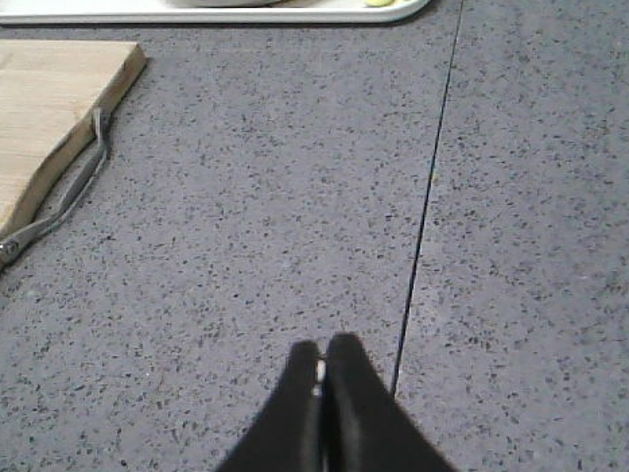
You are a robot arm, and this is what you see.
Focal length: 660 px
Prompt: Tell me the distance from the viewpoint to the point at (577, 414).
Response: 25.5 centimeters

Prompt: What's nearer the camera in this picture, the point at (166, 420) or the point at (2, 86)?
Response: The point at (166, 420)

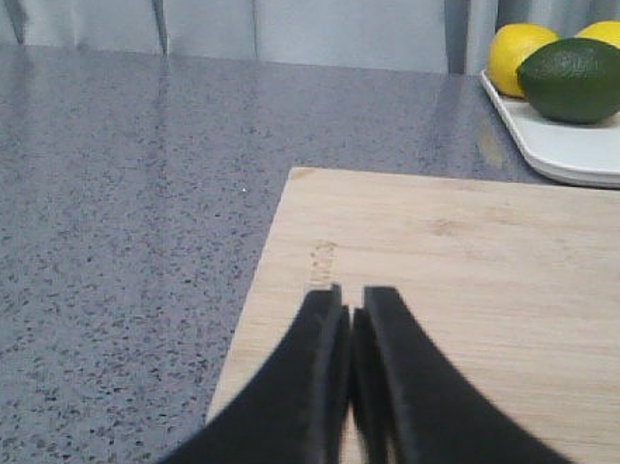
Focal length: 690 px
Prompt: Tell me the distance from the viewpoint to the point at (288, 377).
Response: 9.0 centimeters

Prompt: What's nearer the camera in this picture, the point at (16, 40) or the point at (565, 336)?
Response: The point at (565, 336)

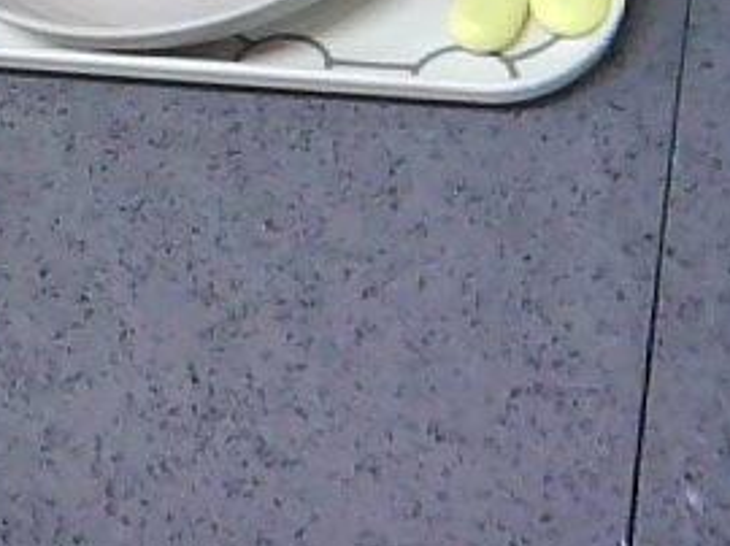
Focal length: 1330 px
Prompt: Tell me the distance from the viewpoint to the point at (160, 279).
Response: 37.7 centimeters

